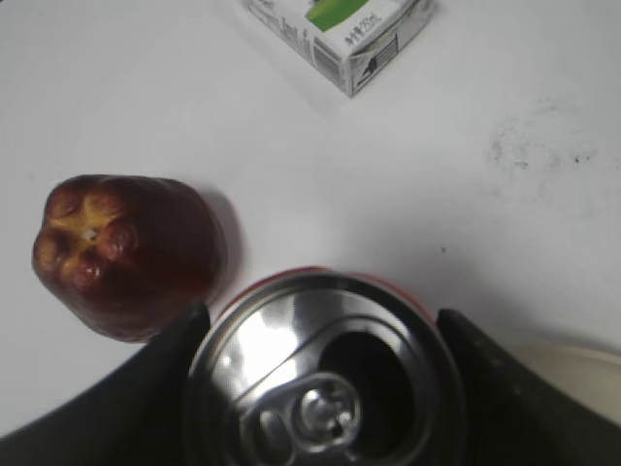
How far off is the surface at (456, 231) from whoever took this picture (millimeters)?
around 238 mm
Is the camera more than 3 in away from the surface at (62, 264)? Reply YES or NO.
YES
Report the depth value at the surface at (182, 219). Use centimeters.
around 20 cm
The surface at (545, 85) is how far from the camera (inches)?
around 10 in
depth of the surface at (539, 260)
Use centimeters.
around 23 cm
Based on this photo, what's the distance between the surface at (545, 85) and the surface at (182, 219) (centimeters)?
around 20 cm
